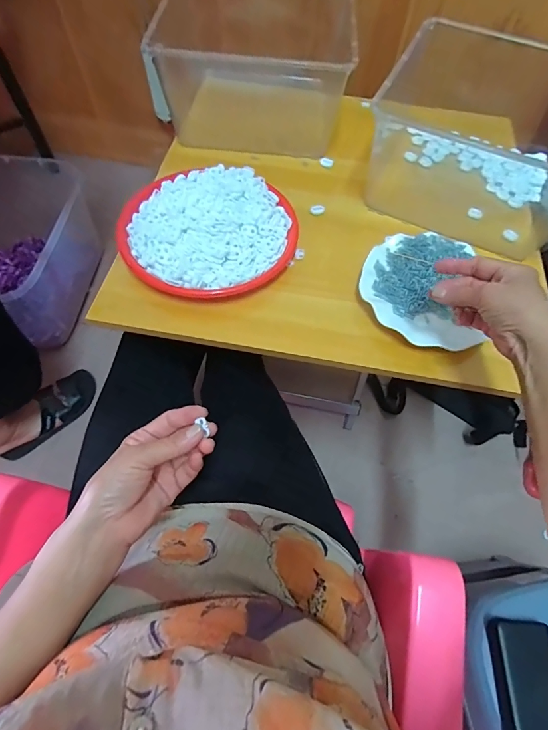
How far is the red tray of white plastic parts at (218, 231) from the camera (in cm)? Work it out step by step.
Edges: (115, 231), (298, 231)
True size: about 25.3 cm
Apparent size = 298 - 115 = 183 px
Focal length: about 380 px
Depth = focal length * true size / apparent size = 380 * 25.3 / 183 = 52.5 cm
